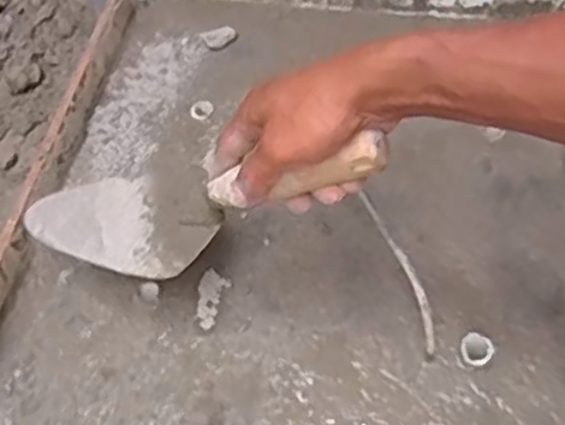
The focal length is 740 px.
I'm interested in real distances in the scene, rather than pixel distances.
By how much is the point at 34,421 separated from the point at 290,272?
217 millimetres

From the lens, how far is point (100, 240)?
21.85 inches

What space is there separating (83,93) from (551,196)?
0.433m

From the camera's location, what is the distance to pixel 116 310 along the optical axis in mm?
590

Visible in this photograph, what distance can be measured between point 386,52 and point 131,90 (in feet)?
1.323

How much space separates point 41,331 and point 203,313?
12.8 cm

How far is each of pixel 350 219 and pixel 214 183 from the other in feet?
0.555

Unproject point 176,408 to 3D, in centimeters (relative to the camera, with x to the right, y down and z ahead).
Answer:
(-7.6, 14.0, 53.5)

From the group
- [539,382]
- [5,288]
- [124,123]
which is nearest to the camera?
[539,382]

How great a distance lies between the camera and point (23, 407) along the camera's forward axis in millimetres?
554

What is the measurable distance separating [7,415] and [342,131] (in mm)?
336

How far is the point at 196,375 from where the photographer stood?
21.62 inches

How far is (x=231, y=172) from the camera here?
1.575 feet

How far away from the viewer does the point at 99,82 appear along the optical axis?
724mm

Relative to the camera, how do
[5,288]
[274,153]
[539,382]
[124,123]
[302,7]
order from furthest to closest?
[302,7] → [124,123] → [5,288] → [539,382] → [274,153]

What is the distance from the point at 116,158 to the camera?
0.680m

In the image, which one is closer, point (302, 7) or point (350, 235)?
point (350, 235)

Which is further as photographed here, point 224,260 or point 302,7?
point 302,7

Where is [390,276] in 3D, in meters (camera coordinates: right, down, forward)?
(0.085, 0.050, 0.580)

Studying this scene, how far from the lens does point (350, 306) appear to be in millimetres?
567

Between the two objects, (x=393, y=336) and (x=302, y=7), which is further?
(x=302, y=7)

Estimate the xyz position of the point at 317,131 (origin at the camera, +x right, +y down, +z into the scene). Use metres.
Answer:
(0.020, -0.044, 0.405)

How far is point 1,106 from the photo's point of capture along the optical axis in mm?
749
